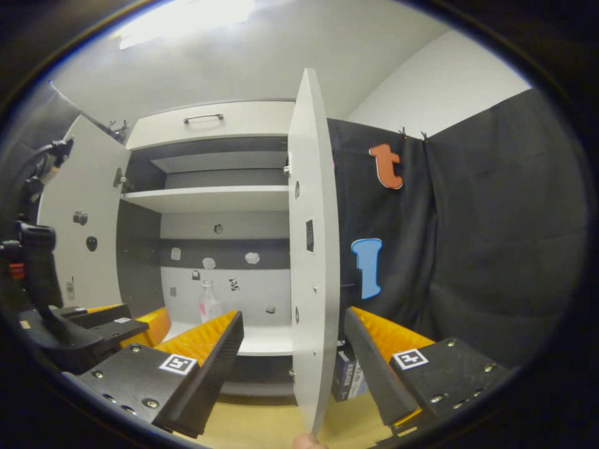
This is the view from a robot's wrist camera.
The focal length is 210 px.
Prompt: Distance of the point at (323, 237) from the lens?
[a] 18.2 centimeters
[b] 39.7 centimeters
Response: a

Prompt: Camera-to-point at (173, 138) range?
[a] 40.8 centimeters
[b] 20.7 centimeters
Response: a

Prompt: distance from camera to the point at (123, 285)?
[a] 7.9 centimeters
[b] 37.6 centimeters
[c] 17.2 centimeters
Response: b

